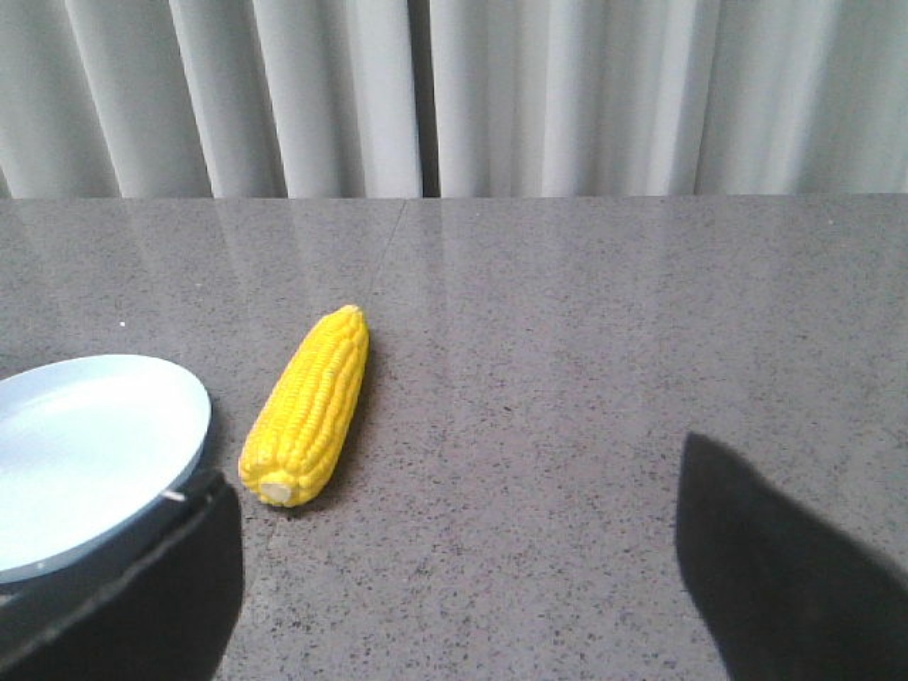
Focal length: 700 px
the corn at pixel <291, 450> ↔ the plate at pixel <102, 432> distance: 6 inches
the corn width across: 2 inches
